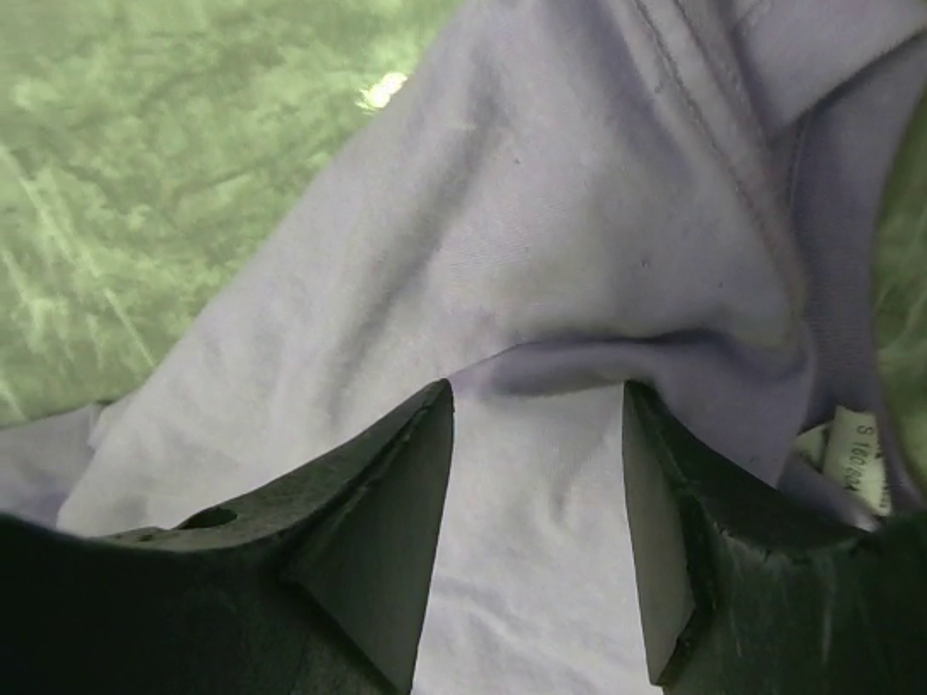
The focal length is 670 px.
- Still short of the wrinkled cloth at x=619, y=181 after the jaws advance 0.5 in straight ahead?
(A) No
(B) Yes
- (B) Yes
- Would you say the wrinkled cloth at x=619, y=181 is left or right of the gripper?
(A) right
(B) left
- (A) right
